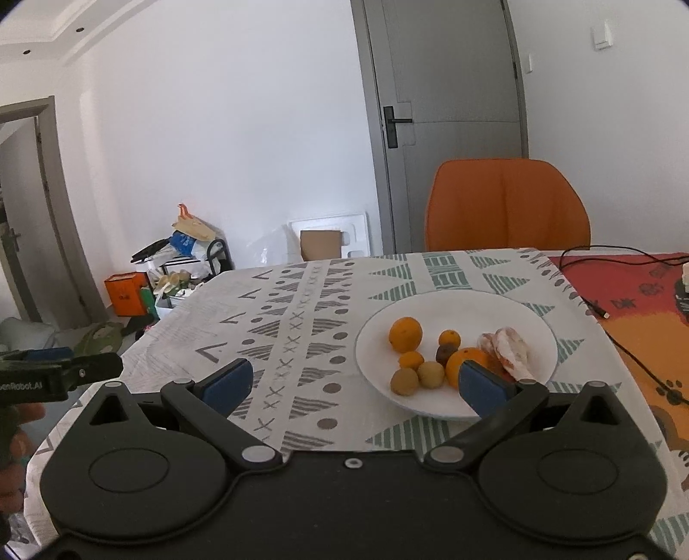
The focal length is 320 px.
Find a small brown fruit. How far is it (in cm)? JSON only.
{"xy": [405, 380], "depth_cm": 28.4}
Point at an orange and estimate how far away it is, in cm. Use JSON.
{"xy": [405, 335], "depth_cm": 33.5}
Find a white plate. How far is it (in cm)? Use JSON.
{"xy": [470, 312], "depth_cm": 37.1}
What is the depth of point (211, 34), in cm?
137.1
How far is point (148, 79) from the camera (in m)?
1.499
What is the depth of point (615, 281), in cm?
42.2
